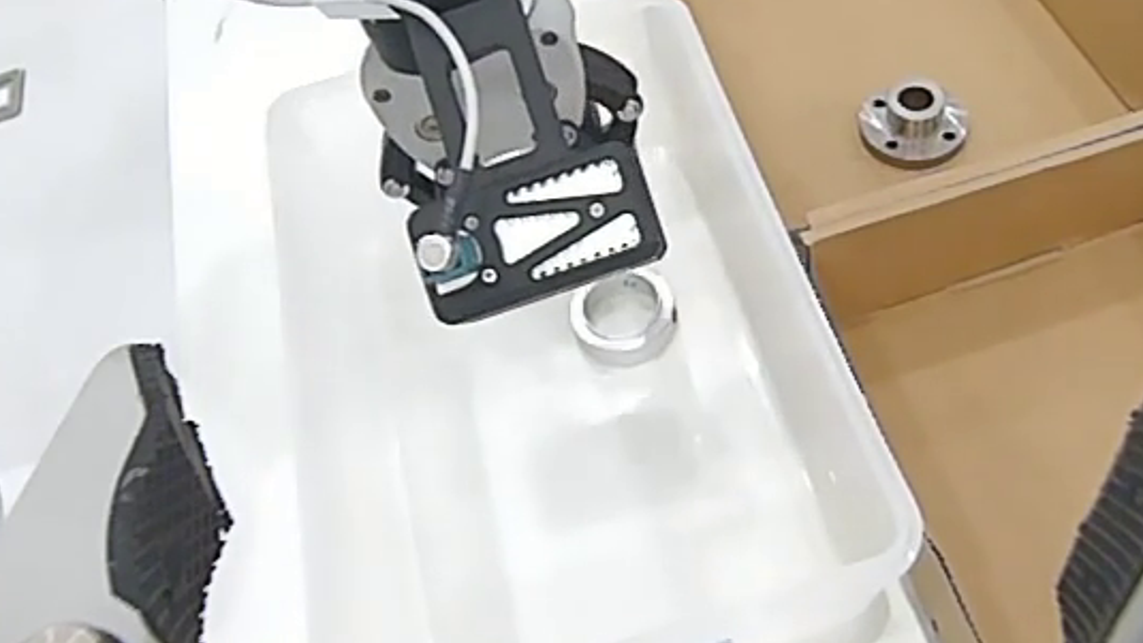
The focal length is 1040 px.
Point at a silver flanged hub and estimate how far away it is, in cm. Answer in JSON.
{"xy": [915, 118], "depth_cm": 52.3}
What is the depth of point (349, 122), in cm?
48.9
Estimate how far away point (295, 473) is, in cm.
35.3
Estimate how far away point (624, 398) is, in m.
0.474
